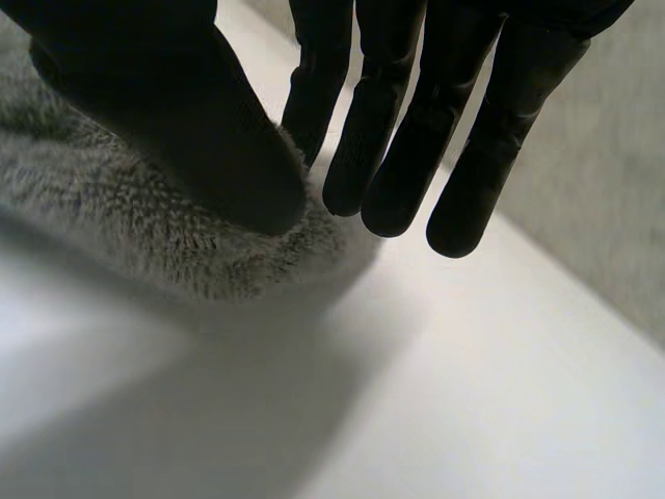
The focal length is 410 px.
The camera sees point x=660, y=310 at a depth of 0.543 m.
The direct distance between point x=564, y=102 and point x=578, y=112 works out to 0.023 m.
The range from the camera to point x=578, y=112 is 0.551 m.
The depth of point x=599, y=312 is 0.523 m.
